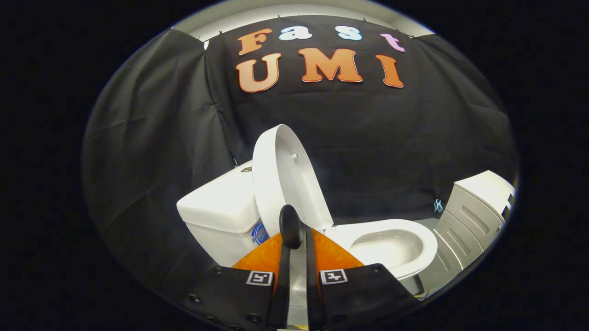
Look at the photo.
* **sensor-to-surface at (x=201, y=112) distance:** 830mm
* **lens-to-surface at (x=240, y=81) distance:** 835mm
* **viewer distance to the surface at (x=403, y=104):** 769mm
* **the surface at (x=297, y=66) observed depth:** 760mm
